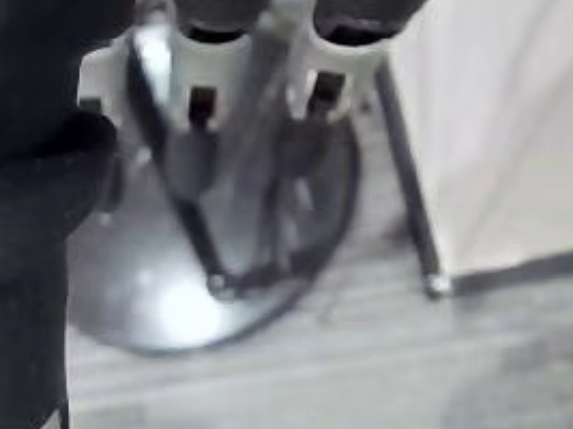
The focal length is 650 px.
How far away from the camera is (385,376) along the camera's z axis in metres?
0.581

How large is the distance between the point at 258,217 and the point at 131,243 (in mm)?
127

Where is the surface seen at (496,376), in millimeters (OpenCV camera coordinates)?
(169, 135, 573)

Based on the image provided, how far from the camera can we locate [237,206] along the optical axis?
0.614 metres

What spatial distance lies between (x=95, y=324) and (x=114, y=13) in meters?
0.588

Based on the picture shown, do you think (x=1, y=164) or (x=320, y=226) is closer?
(x=1, y=164)

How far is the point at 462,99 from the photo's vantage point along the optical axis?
1.953 feet

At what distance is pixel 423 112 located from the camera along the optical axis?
59.8 centimetres

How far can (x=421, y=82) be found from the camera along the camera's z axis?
0.605 meters

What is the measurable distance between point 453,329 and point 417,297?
3.9 cm

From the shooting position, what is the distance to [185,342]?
1.931ft

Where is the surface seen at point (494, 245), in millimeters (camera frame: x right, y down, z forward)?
(163, 27, 569)

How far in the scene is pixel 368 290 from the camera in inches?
23.68

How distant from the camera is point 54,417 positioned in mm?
60

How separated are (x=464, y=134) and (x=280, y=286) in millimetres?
197

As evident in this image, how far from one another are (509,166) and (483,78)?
0.077m

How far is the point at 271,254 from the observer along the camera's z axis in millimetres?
596

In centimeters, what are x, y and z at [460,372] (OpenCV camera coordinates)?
(14.2, 13.3, 57.6)

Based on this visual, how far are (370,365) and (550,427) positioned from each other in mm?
142
